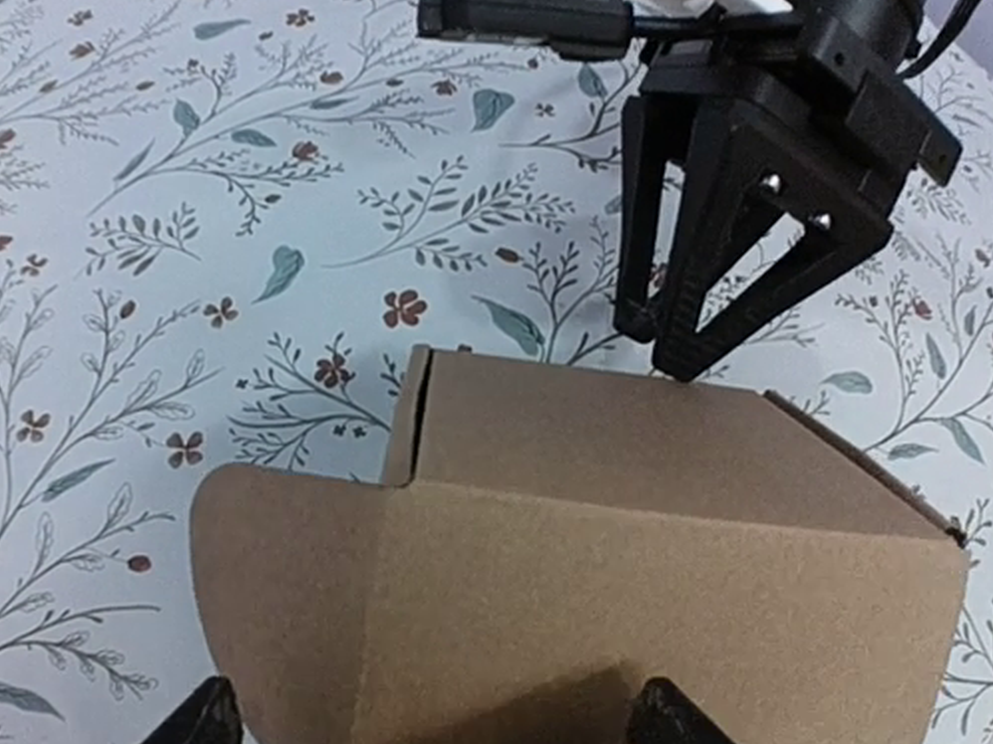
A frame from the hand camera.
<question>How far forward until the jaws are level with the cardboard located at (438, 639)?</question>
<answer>0.3 inches</answer>
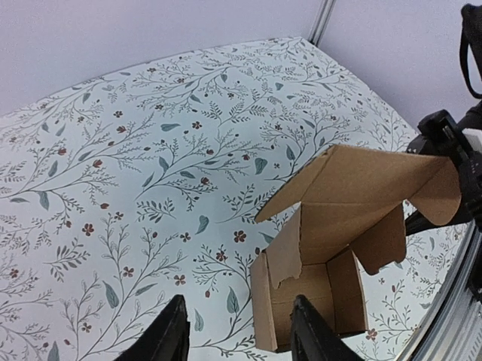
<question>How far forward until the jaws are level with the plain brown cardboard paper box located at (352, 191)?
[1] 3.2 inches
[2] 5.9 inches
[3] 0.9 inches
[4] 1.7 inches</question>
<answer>[1] 3.2 inches</answer>
